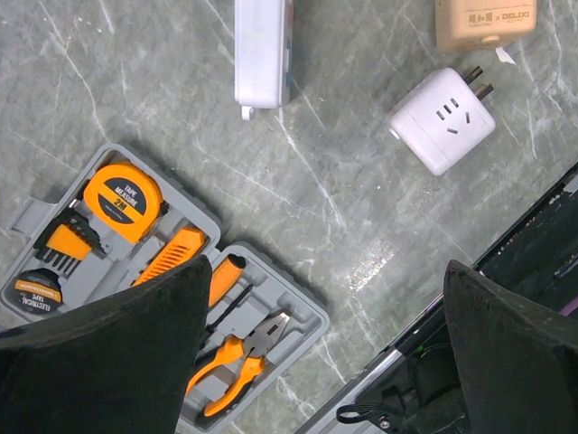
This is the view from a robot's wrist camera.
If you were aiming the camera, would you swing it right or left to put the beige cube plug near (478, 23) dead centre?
right

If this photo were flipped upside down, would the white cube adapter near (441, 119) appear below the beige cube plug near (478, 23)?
no

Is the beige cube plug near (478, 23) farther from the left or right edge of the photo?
left

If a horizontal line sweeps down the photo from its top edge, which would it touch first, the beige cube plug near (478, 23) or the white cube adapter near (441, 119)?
the beige cube plug

